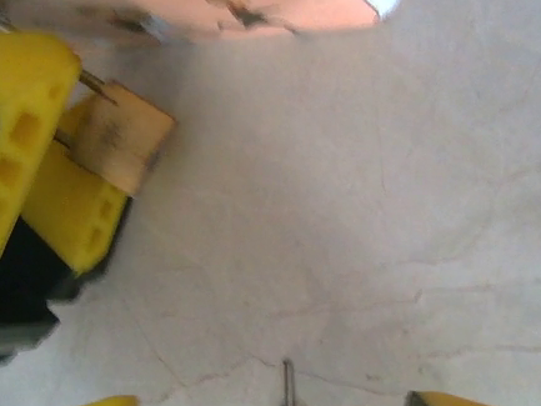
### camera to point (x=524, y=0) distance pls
12.2 cm

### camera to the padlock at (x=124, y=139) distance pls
17.3 cm

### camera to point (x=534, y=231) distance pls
11.9 cm

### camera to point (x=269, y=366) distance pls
15.8 cm

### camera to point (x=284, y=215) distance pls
15.7 cm

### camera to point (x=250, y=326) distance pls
16.3 cm

